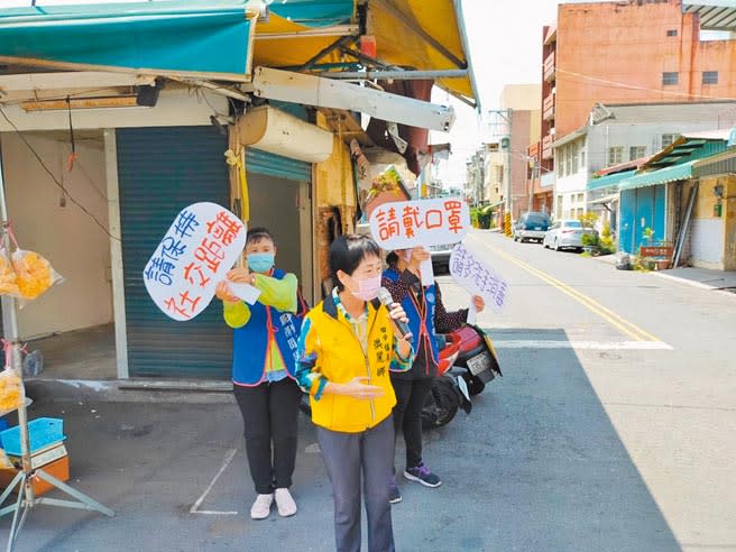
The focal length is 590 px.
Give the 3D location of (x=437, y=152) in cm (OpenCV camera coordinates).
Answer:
(119, -214, 1021)

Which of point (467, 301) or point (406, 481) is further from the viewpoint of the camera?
point (467, 301)

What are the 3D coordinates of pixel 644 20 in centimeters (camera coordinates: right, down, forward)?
(1817, -1677, 3884)

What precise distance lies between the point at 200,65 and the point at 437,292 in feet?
6.75

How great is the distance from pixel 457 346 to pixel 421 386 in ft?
4.04

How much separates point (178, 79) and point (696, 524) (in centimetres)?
407

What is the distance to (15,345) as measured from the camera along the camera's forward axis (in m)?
3.46

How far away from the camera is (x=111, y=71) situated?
349 centimetres

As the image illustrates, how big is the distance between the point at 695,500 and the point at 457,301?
8.55 m

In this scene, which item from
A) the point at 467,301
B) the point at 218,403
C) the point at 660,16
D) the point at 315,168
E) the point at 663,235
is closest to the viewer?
the point at 218,403

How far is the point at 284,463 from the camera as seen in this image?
12.0ft

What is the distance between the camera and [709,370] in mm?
6754

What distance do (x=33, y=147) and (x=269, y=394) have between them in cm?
557

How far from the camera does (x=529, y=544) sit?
3.28m

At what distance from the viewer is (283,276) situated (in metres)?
3.55

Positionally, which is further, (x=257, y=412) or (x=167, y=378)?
(x=167, y=378)

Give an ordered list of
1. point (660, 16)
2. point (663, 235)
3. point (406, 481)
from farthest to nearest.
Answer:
point (660, 16), point (663, 235), point (406, 481)

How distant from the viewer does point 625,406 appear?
219 inches

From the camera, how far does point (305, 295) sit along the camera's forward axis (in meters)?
7.70

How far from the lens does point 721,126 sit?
2956cm

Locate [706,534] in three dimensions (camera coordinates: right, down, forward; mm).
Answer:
(1922, 1470, 3359)

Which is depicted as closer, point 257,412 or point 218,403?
point 257,412

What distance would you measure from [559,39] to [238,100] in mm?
40194
